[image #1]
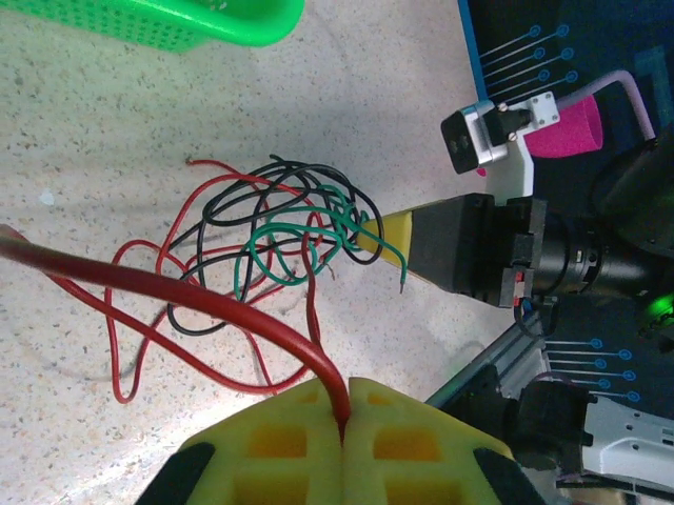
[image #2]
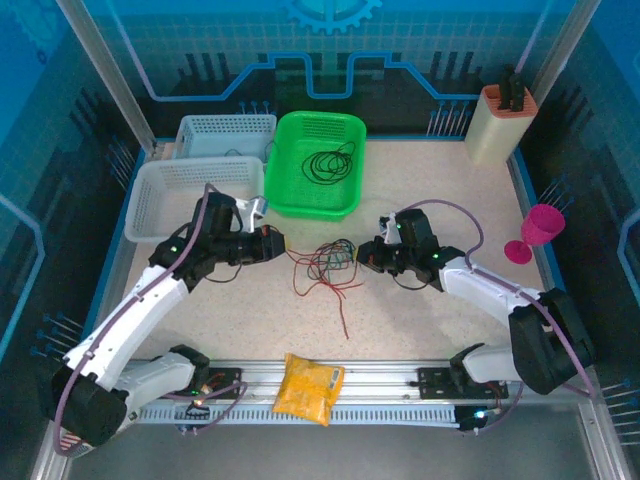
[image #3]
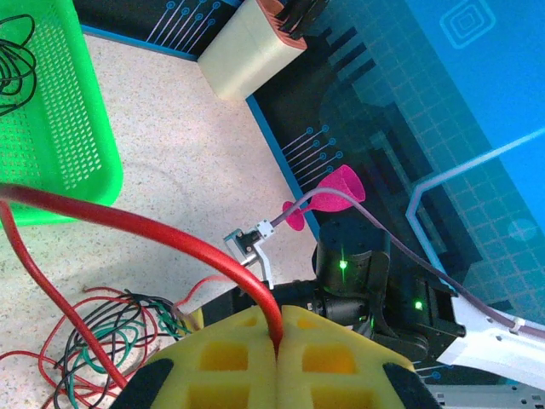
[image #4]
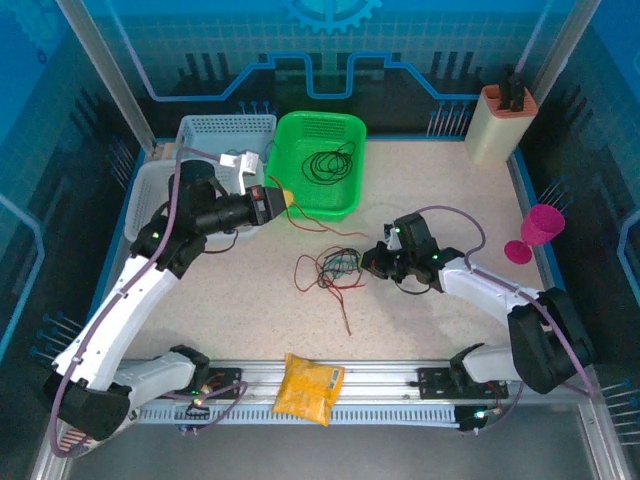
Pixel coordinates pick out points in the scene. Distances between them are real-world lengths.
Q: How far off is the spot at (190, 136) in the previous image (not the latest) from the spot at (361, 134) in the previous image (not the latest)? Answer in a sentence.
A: The actual distance between the spot at (361, 134) in the previous image (not the latest) and the spot at (190, 136) in the previous image (not the latest) is close to 386 millimetres.
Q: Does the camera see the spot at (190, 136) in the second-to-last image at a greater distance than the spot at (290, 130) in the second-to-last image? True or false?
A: False.
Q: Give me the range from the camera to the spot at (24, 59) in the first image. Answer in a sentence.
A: The estimated depth of the spot at (24, 59) in the first image from the camera is 246 millimetres.
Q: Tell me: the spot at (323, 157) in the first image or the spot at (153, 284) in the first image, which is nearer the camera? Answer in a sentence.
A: Comparing the spot at (323, 157) in the first image and the spot at (153, 284) in the first image, the smaller distance from the camera belongs to the spot at (153, 284) in the first image.
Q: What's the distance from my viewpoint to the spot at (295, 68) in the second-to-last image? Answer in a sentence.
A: The spot at (295, 68) in the second-to-last image is at a depth of 829 millimetres.
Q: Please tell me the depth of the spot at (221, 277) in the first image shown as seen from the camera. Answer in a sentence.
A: Along the camera's viewing axis, the spot at (221, 277) in the first image shown is 320 millimetres out.
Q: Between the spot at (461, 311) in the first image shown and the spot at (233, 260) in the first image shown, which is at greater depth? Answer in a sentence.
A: Of the pair the spot at (461, 311) in the first image shown and the spot at (233, 260) in the first image shown, the one farther out is the spot at (461, 311) in the first image shown.
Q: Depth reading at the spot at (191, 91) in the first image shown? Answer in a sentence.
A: The camera is separated from the spot at (191, 91) in the first image shown by 321 millimetres.
